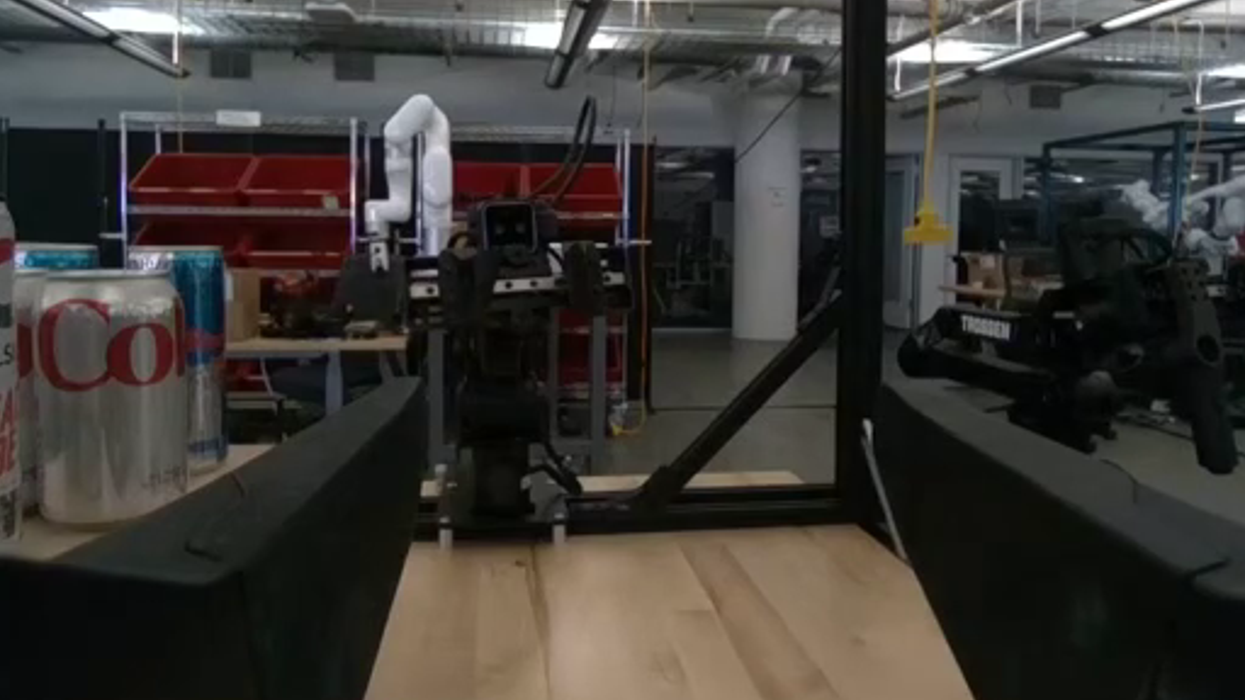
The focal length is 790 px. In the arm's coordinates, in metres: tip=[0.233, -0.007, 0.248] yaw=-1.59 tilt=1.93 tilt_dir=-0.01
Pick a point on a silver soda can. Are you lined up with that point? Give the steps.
Silver soda can: at (35, 312)
Spot straight below the gripper: below the picture
Error right in the picture ≈ -0.275 m
Error up in the picture ≈ 0.256 m
Picture right, in the arm's axes = (cos(yaw), sin(yaw)) = (cos(-1.59), sin(-1.59)) = (-0.019, -1.000)
Picture up, in the arm's axes = (-sin(yaw), cos(yaw)) = (1.000, -0.019)
Move = error right × picture right + error up × picture up = -0.275 × (-0.019, -1.000) + 0.256 × (1.000, -0.019) = (0.261, 0.270) m
Target = tip + move = (0.233, -0.007) + (0.261, 0.270) = (0.494, 0.263) m
Distance to move = √(0.261² + 0.270²) = 0.376 m
Lined up (within 0.02 m)? 0.376 ≥ 0.02, so no
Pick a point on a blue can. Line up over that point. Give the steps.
Blue can: at (195, 263)
Spot straight below the gripper: below the picture
Error right in the picture ≈ -0.248 m
Error up in the picture ≈ 0.349 m
Picture right, in the arm's axes = (cos(yaw), sin(yaw)) = (cos(-1.59), sin(-1.59)) = (-0.019, -1.000)
Picture up, in the arm's axes = (-sin(yaw), cos(yaw)) = (1.000, -0.019)
Move = error right × picture right + error up × picture up = -0.248 × (-0.019, -1.000) + 0.349 × (1.000, -0.019) = (0.354, 0.241) m
Target = tip + move = (0.233, -0.007) + (0.354, 0.241) = (0.587, 0.234) m
Distance to move = √(0.354² + 0.241²) = 0.428 m
Already lined up (within 0.02 m)? 0.428 ≥ 0.02, so no
